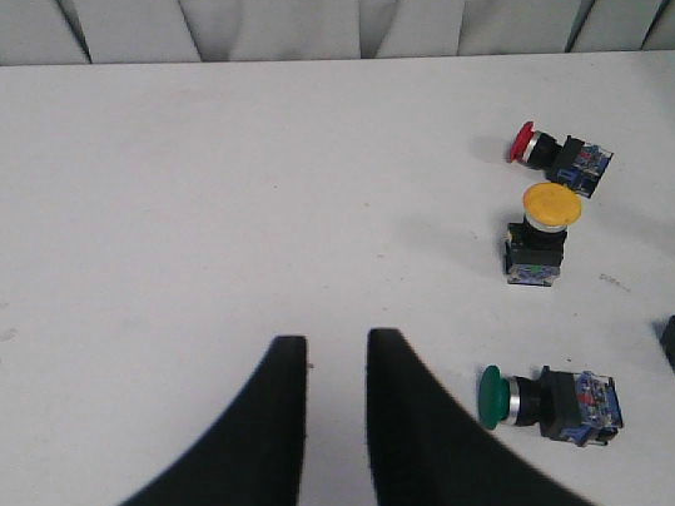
<question>Distance from camera: which is greater, the surface at 167,480 or the surface at 371,104?</question>
<answer>the surface at 371,104</answer>
<question>Does the camera see the surface at 297,370 from a shorter distance than the surface at 569,302?</question>
<answer>yes</answer>
<question>Distance of the surface at 293,159 from the lens?</question>
<answer>536 mm</answer>
<question>Please compare the surface at 609,328 and the surface at 453,142 and say which is nearer to the camera.</question>
<answer>the surface at 609,328</answer>
<question>Any idea how far the surface at 293,159 is from the surface at 297,370?</question>
<answer>448 mm</answer>
